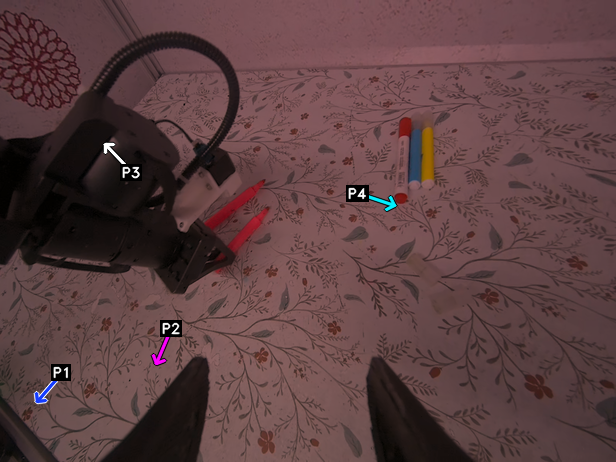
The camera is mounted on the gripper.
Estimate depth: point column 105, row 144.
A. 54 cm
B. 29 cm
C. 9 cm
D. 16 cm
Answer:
D. 16 cm
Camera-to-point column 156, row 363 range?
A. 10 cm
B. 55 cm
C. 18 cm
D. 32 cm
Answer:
D. 32 cm
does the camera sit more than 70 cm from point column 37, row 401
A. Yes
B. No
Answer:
B. No
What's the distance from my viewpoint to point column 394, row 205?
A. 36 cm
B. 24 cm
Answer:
A. 36 cm
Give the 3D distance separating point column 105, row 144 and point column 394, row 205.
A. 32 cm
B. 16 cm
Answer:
A. 32 cm
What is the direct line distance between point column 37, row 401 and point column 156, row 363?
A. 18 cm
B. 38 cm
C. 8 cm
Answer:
A. 18 cm
